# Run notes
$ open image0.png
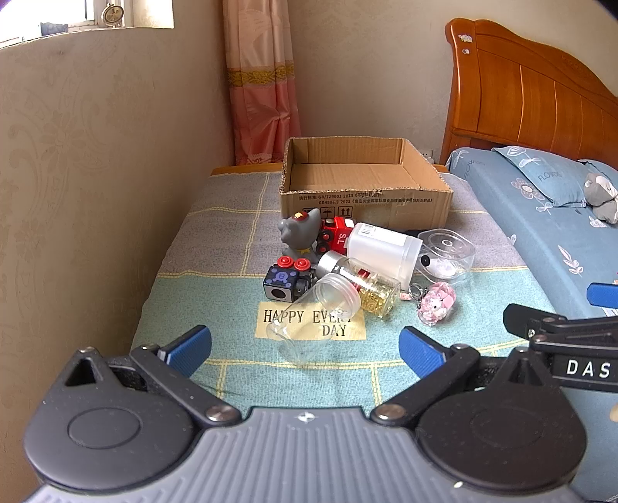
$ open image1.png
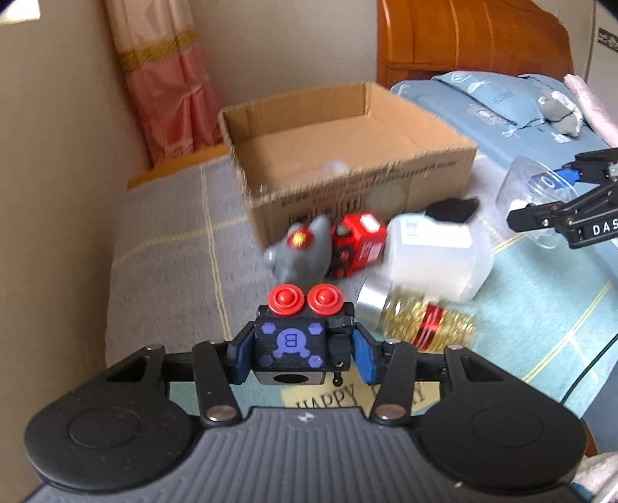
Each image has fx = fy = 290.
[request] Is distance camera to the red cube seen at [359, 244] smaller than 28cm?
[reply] Yes.
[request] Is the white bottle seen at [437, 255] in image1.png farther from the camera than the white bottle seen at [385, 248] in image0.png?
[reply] No.
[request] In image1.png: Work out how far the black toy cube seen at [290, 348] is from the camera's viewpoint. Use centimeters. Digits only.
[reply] 12.7
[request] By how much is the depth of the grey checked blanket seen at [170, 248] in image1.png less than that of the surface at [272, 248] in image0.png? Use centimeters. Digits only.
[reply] 11.3
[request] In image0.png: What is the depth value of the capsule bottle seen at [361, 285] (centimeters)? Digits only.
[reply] 29.8
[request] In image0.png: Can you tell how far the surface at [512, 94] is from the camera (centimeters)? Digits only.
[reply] 86.2
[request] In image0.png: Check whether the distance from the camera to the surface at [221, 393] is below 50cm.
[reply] Yes.
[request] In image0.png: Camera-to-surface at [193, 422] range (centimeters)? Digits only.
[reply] 5.6
